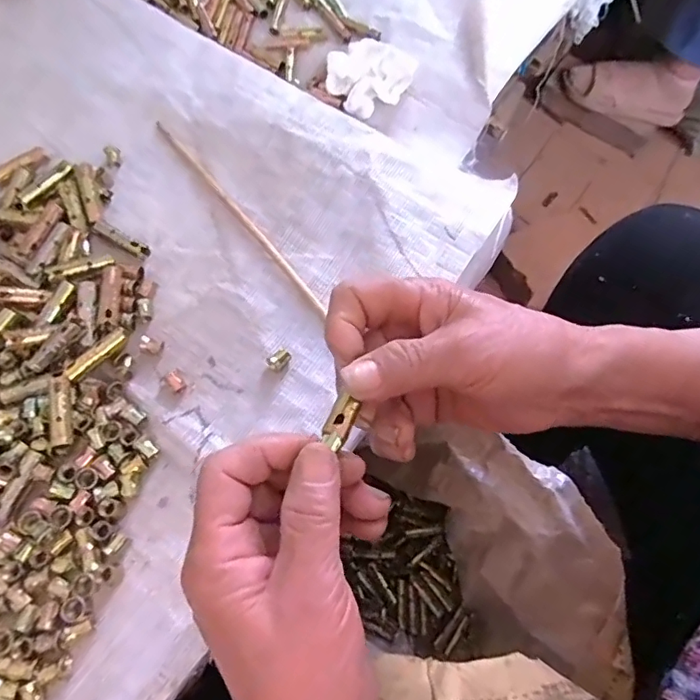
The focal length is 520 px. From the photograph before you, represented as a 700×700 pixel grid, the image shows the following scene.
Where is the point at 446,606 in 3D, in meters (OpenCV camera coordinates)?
(0.093, 0.249, 0.507)

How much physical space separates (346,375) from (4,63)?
1.353 ft

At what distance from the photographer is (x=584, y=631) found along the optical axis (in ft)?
1.383

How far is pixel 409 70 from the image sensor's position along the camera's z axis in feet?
1.396

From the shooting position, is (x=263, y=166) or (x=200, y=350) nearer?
(x=200, y=350)

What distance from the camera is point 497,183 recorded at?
0.394 m

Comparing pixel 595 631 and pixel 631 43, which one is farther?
pixel 631 43

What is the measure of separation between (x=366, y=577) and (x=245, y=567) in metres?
0.344

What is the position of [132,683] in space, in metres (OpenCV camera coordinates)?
(-0.108, 0.166, 0.260)

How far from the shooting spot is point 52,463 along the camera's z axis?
29.6 centimetres

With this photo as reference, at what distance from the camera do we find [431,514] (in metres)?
0.513

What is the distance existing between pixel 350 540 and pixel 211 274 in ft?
0.987

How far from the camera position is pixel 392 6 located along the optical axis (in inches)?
18.05

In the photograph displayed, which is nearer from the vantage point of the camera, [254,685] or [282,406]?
[254,685]

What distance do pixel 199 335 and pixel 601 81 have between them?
1035mm

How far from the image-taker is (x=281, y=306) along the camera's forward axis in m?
0.341

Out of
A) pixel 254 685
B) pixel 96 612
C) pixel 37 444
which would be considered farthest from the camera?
pixel 37 444

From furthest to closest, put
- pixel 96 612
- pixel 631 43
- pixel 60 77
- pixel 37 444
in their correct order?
pixel 631 43
pixel 60 77
pixel 37 444
pixel 96 612

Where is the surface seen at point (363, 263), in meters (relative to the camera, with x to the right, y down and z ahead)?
(0.009, -0.057, 0.342)

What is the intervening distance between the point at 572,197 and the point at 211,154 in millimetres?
841

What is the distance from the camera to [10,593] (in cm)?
26.8

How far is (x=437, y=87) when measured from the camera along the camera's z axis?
438 millimetres

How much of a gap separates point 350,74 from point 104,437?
1.092ft
